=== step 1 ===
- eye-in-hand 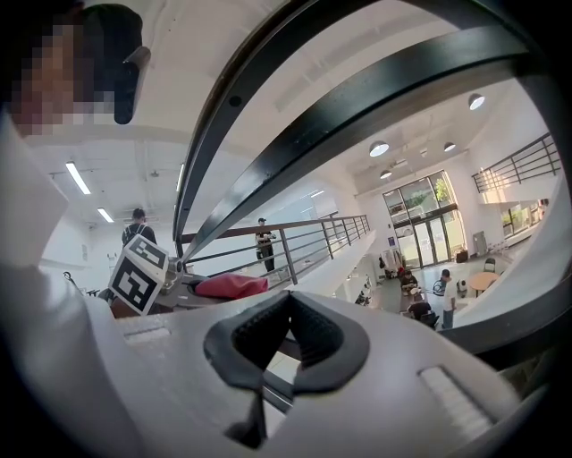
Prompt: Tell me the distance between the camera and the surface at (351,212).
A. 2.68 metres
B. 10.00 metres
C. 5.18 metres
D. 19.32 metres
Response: C. 5.18 metres

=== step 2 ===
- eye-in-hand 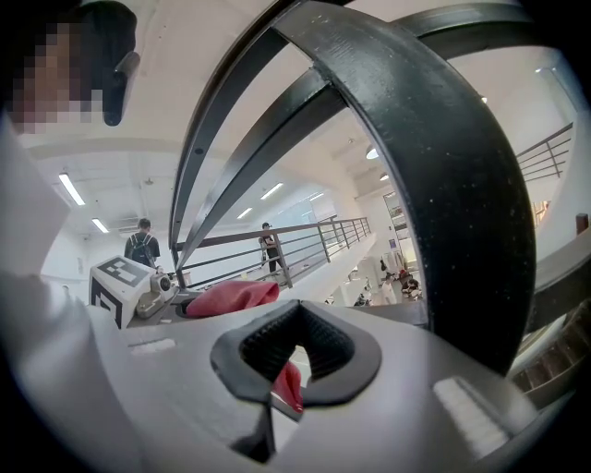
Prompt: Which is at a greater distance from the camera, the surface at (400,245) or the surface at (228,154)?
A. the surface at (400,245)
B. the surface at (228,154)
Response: A. the surface at (400,245)

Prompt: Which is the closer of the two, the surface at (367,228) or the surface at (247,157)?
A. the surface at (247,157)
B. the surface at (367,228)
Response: A. the surface at (247,157)

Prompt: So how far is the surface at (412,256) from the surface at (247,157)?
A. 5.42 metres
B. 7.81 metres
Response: B. 7.81 metres

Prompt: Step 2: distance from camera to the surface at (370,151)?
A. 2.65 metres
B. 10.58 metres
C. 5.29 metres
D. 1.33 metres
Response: A. 2.65 metres

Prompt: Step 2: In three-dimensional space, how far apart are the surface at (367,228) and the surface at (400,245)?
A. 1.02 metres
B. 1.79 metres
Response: B. 1.79 metres

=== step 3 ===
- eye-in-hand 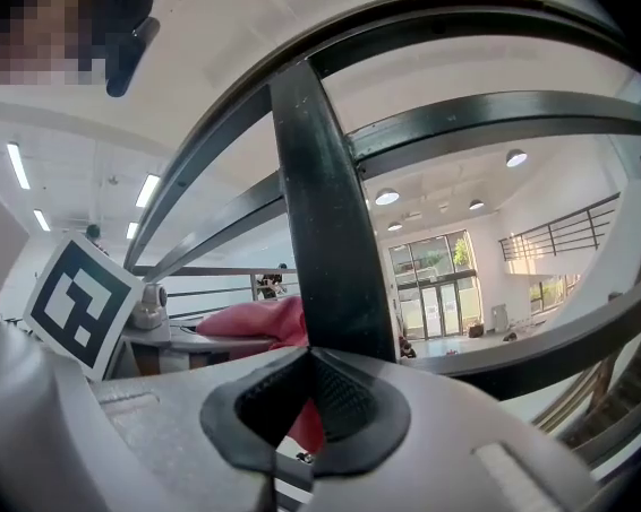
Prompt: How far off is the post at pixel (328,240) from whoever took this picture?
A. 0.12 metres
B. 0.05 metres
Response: A. 0.12 metres

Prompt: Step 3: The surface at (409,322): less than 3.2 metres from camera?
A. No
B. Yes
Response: A. No

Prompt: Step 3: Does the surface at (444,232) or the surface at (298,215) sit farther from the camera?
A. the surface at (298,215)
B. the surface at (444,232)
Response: B. the surface at (444,232)

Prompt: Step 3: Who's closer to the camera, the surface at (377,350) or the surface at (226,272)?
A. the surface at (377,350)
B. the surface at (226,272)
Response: A. the surface at (377,350)

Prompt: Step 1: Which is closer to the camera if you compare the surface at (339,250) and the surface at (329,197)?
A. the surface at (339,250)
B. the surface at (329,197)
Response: A. the surface at (339,250)

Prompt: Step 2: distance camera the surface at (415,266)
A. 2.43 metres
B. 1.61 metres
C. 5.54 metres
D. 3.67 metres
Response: C. 5.54 metres

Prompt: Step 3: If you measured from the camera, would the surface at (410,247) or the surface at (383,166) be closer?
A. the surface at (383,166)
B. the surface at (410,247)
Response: A. the surface at (383,166)

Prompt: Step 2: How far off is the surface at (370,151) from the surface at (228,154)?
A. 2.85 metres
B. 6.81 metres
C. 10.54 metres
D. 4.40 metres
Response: A. 2.85 metres

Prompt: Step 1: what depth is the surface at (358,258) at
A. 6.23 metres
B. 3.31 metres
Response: B. 3.31 metres

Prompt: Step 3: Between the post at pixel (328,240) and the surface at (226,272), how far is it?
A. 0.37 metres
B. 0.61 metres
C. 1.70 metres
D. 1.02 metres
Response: C. 1.70 metres

